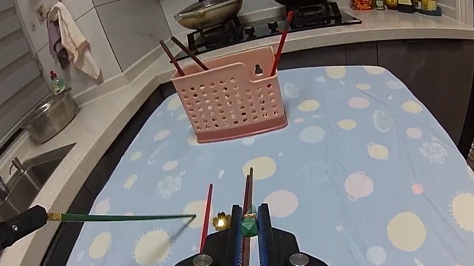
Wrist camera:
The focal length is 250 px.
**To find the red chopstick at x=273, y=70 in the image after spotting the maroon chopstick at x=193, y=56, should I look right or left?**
right

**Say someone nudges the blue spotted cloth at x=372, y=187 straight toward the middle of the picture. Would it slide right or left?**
left

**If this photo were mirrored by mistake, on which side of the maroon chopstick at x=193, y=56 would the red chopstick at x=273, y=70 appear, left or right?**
left

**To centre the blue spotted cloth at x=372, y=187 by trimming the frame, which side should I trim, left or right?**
left

